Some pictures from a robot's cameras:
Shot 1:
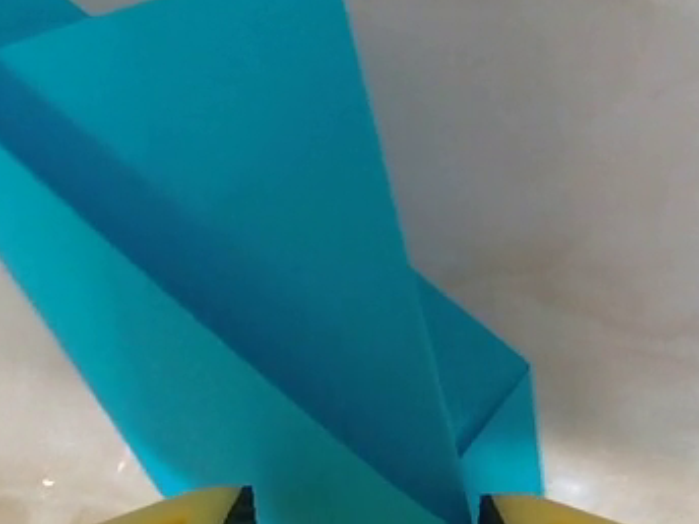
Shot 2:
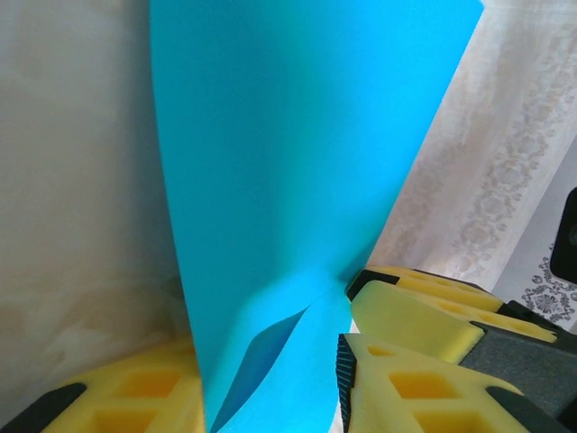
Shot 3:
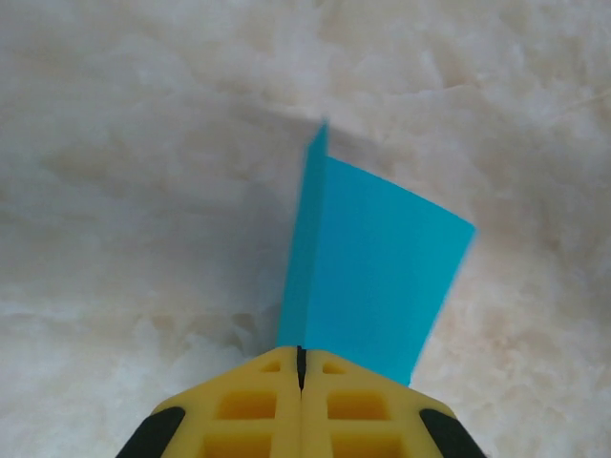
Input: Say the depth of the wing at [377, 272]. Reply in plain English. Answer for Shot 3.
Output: About 8.3 inches from the camera.
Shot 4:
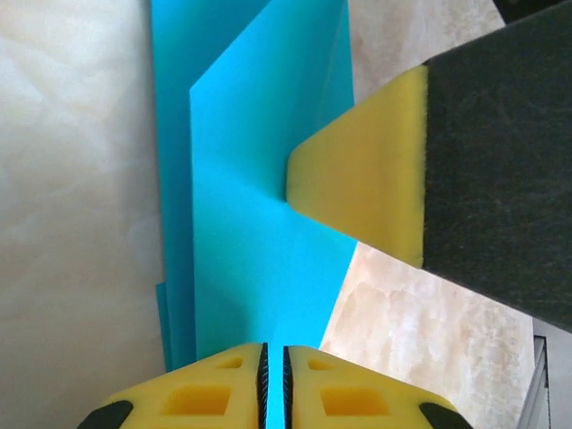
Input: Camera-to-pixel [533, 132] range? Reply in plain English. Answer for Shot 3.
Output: Somewhere near 10.6 inches.
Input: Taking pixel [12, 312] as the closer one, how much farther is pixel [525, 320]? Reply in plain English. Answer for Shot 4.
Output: My estimate is 15.5 inches.
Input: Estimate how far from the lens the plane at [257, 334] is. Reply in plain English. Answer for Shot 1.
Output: The depth is 4.3 inches.
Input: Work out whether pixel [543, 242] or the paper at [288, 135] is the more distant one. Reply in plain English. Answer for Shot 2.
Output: Pixel [543, 242] sits farther back.
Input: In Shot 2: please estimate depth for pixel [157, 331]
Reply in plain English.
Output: Pixel [157, 331] sits about 3.2 inches away.
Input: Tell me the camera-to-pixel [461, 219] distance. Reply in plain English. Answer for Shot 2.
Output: Looks like 9.3 inches.
